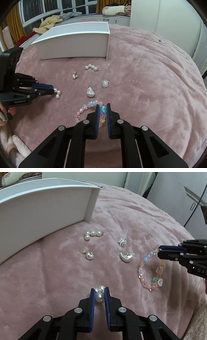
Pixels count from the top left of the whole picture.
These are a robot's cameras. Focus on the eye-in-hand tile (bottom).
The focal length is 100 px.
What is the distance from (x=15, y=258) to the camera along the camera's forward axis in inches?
4.68

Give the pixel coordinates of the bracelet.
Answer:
(149, 271)

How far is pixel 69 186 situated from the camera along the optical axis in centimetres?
12.8

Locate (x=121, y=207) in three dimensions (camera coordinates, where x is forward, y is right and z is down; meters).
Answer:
(0.363, 0.072, -0.193)

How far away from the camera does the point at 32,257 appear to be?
0.134 m

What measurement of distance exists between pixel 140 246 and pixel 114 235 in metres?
0.071

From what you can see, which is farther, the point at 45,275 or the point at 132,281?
the point at 132,281

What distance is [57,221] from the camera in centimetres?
17.3

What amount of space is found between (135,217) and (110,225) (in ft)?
0.456

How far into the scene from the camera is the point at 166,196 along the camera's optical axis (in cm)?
125.4

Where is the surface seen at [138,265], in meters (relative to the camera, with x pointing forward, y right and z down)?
(0.195, 0.071, 0.019)

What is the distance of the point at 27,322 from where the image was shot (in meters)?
0.074

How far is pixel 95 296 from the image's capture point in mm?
109

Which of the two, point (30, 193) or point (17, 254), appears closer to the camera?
point (30, 193)

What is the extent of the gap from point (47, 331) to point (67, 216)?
19.9 cm

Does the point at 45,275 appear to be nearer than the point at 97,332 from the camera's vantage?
No

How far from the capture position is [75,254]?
0.541ft

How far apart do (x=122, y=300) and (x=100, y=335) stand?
6.2cm
